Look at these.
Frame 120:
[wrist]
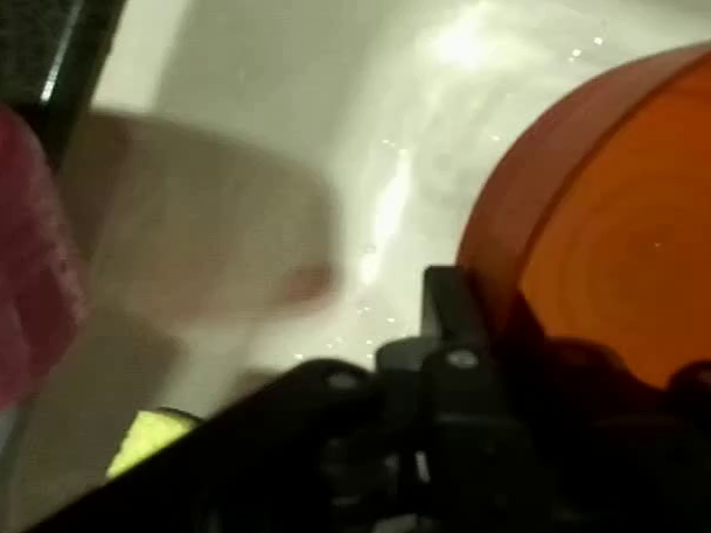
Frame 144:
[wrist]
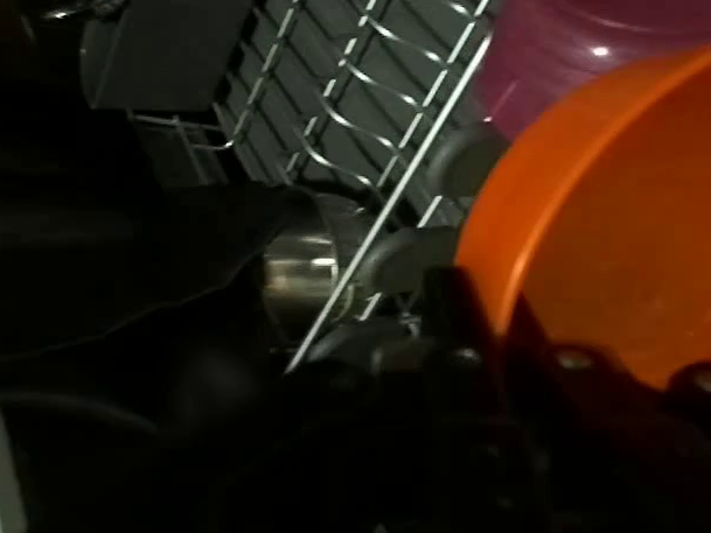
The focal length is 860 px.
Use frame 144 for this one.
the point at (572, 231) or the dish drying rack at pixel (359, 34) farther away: dish drying rack at pixel (359, 34)
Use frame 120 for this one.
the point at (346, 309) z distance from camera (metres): 0.50
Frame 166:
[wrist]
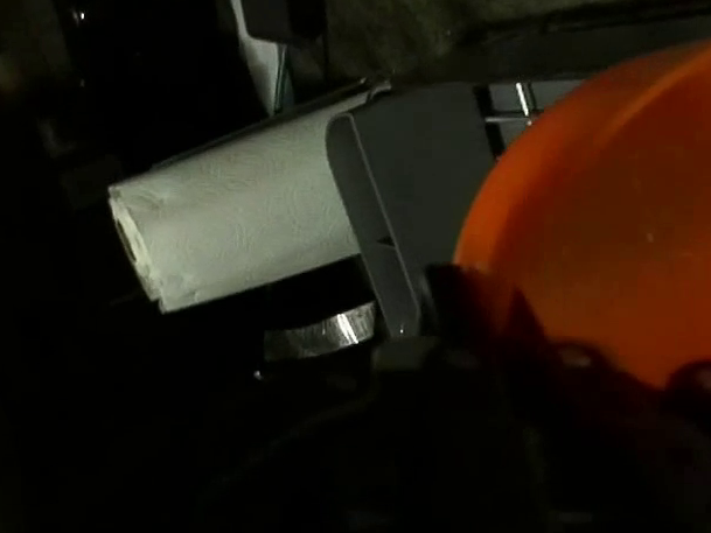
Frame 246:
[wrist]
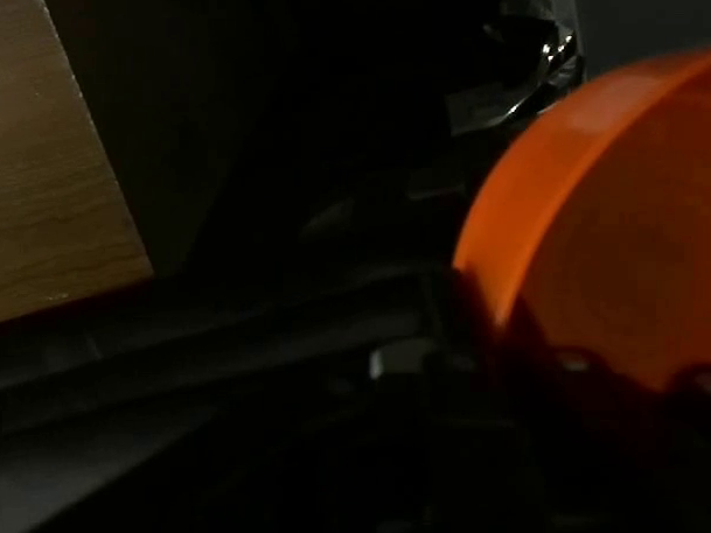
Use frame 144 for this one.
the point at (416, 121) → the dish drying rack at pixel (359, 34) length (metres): 0.09
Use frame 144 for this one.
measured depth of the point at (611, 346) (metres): 0.22
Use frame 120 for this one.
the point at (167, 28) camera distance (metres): 0.35
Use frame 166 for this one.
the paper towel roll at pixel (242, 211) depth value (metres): 0.76
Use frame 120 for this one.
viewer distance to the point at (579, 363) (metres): 0.13
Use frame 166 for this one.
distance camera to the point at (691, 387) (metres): 0.12
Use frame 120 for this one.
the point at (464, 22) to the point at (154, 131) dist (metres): 0.20
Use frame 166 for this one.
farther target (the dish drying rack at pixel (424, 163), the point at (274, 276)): point at (274, 276)
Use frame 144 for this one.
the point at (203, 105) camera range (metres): 0.73
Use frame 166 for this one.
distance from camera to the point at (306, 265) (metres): 0.82
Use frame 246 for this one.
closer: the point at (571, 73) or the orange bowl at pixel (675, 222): orange bowl at pixel (675, 222)
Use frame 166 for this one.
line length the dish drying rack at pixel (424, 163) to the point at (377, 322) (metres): 0.51
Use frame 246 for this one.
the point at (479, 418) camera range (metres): 0.11
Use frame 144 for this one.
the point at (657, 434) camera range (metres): 0.10
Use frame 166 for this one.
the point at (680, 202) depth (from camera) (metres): 0.20
